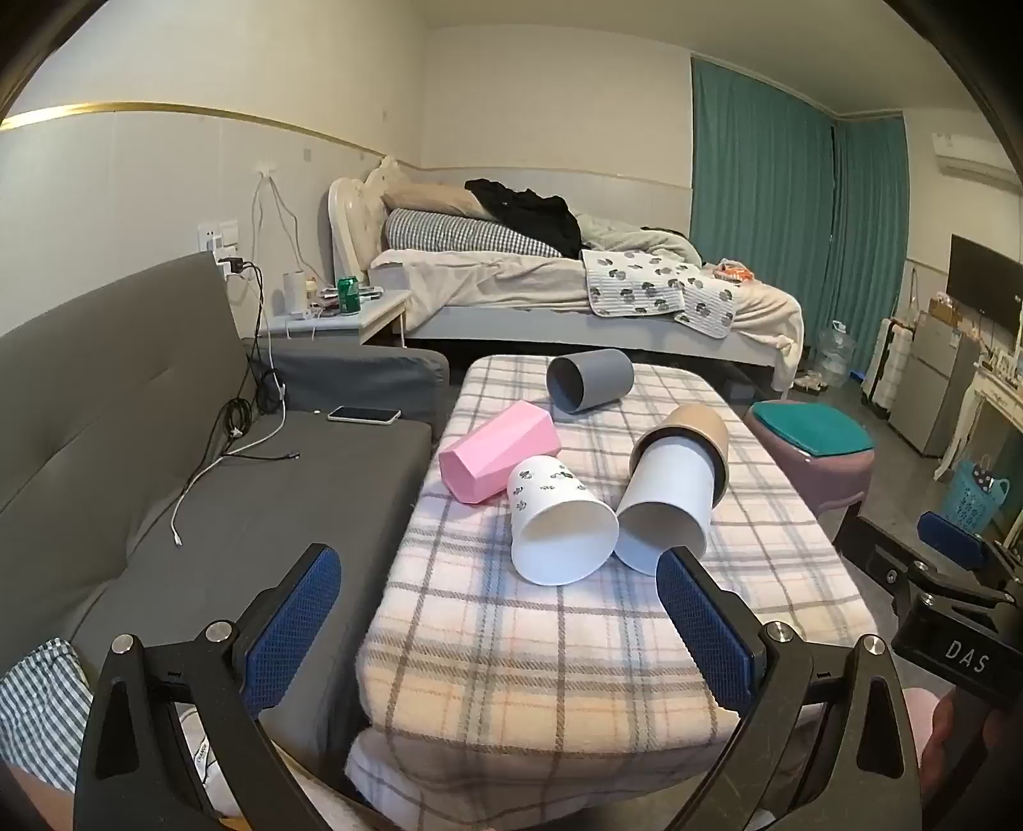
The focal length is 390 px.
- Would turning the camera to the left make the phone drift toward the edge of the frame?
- No
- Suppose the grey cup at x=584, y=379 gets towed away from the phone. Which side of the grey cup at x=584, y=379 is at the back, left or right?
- Left
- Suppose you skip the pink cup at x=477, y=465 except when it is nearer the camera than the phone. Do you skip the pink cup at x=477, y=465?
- No
